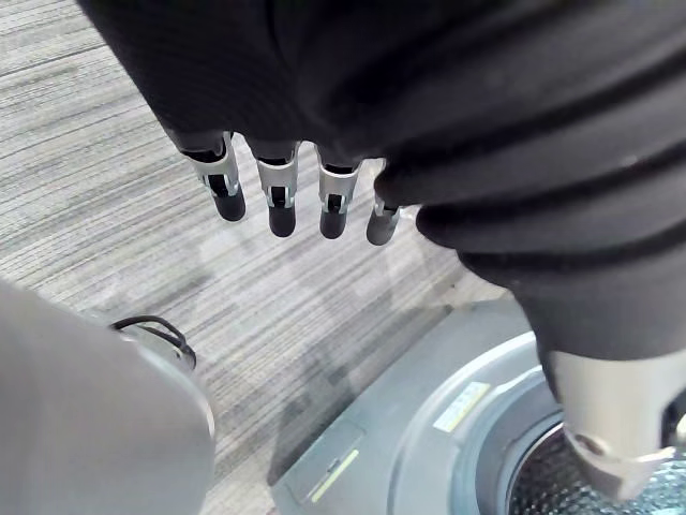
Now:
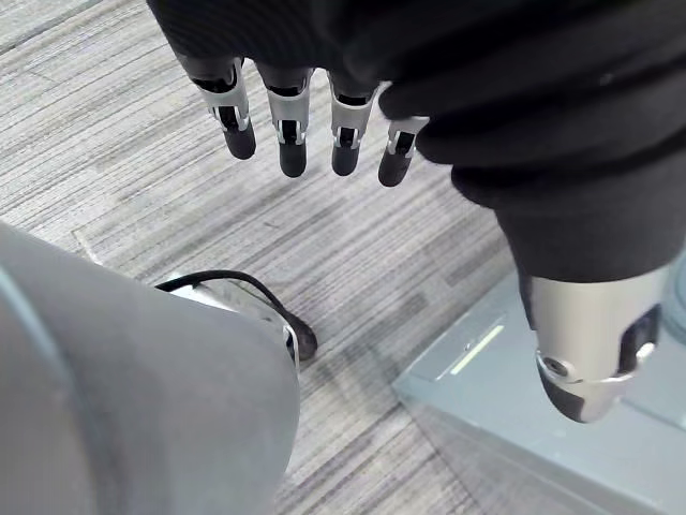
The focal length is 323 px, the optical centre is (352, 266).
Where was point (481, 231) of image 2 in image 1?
[366, 329]
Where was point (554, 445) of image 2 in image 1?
out of view
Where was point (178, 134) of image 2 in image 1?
[49, 243]
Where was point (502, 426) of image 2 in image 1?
out of view
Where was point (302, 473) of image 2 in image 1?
out of view
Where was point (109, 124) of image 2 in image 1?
out of view
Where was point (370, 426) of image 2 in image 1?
out of view
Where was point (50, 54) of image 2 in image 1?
out of view
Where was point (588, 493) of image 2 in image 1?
out of view
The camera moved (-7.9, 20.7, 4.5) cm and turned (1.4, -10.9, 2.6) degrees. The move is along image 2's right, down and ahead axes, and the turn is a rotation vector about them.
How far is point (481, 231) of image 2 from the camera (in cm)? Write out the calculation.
Match in image 1: (366, 329)
Lens distortion: small
With the camera's turn undone = (366, 329) rotated by (-1.4, 10.9, -2.6) degrees = (432, 337)
Disparity in y = 337 - 231 = 106 px
Pixels from centre = 337 - 266 = 71 px
Depth = (focal length · move down - pixels from centre · move ahead) / disparity = (323 · 20.7 - 71 · 4.5) / 106 = (6686.1 - 319.5) / 106 = 6366.6 / 106 = 60.1 cm
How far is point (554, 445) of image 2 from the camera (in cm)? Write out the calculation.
Match in image 1: out of view, so can't triangulate
Depth ≈ 22.6 cm
